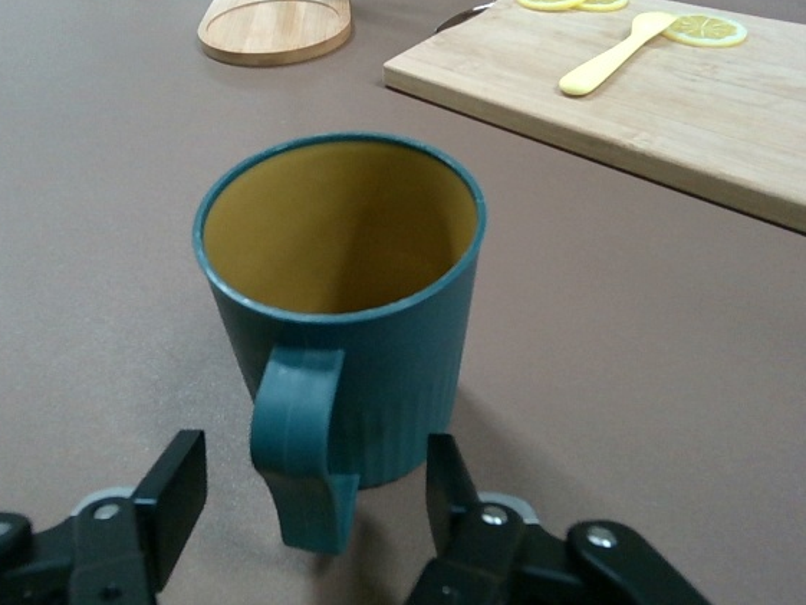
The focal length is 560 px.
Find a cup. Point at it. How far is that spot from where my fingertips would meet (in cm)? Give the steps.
Where the fingertips would meet: at (315, 476), depth ≈ 16.4 cm
Cup: at (338, 239), depth ≈ 21.7 cm
Forward = object depth − fingertip depth = 21.7 − 16.4 = 5.3 cm
Right of the fingertips ≈ 0.6 cm
Down from the fingertips ≈ -7.3 cm
Straight-line distance = √(forward² + right² + down²) = √(5.3² + 0.6² + (-7.3)²) = 9.0 cm
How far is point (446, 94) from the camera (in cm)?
38.1
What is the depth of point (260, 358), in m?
0.147
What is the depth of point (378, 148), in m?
0.185
